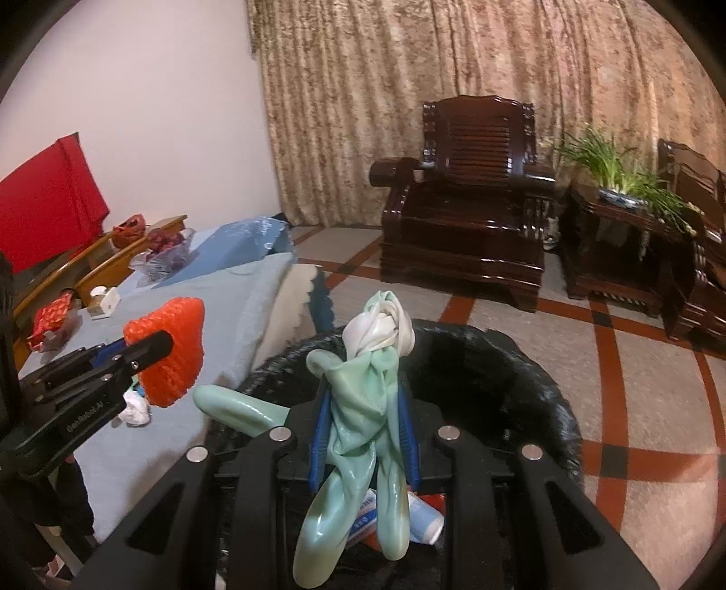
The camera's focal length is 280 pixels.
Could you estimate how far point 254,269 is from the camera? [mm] 557 millimetres.
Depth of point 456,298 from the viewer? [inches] 49.7 inches.
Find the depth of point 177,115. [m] 1.369 metres.
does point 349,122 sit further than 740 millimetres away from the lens Yes.
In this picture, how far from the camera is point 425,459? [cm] 7.1 centimetres.
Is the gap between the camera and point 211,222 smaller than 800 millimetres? No.
